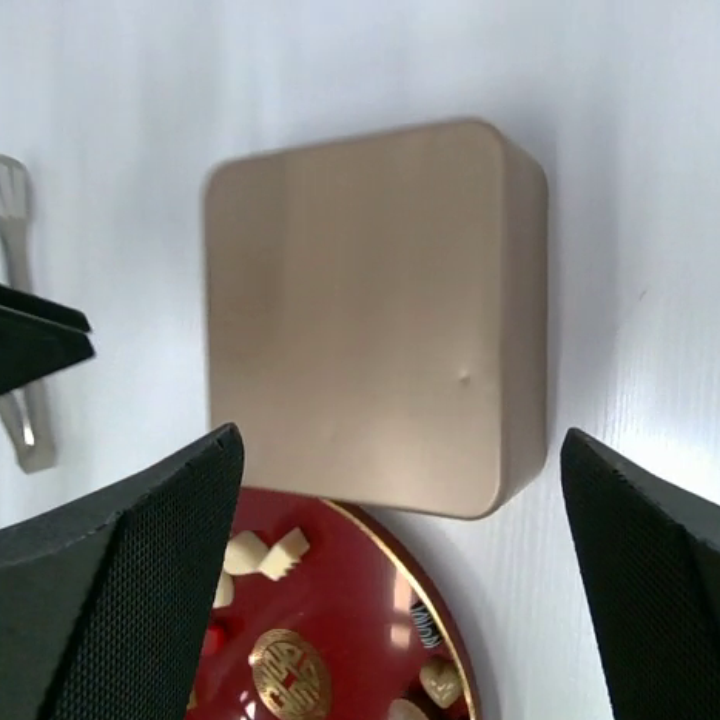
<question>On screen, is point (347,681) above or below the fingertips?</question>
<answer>below</answer>
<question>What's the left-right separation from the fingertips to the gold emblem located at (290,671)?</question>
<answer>3.2 in left</answer>
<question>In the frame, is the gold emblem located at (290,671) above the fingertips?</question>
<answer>no</answer>
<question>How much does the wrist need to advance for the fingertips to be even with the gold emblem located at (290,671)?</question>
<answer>1.0 in</answer>
